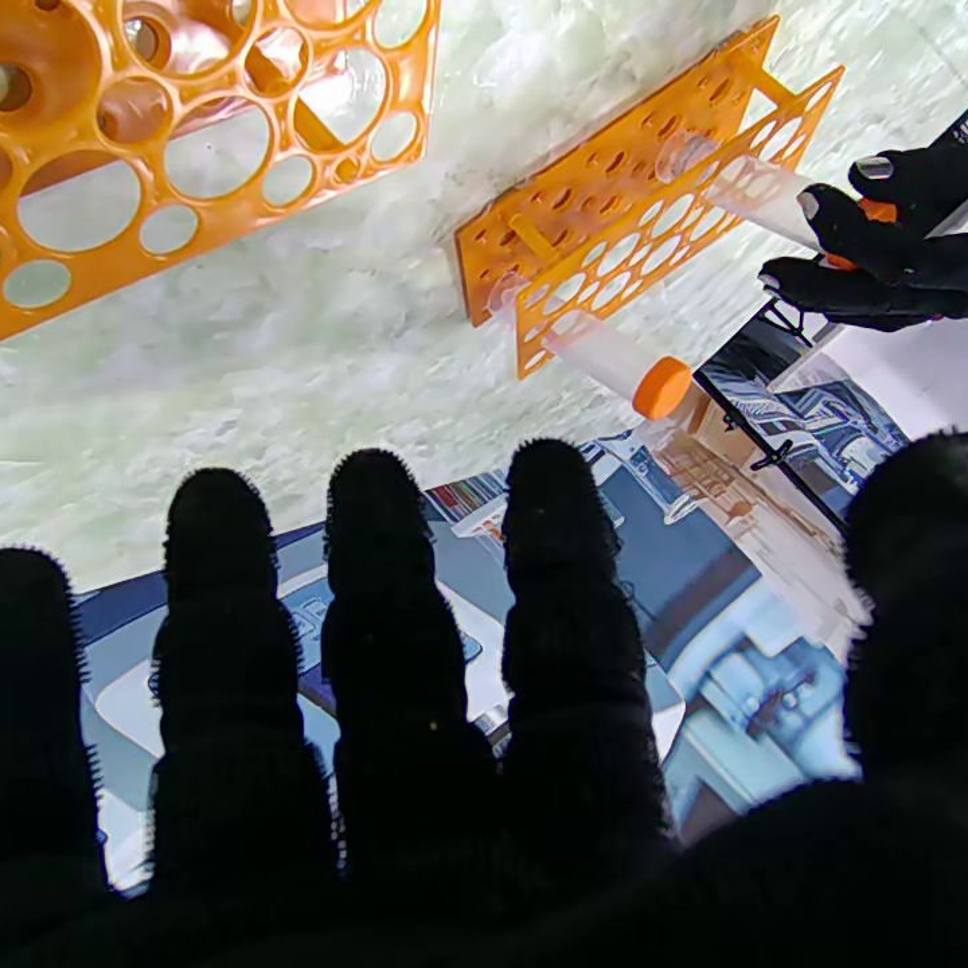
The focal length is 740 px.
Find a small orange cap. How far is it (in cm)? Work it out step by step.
Pixel: (659, 398)
Opposite edges: (645, 416), (681, 362)
Size in pixels = √((681 − 645)² + (416 − 362)²) = 65 px
True size ≈ 3.3 cm
Distance = focal length × true size ÷ size in pixels = 740 × 3.3 ÷ 65 = 37.6 cm
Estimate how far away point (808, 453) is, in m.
1.717
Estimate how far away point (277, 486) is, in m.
0.497
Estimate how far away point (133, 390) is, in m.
0.328
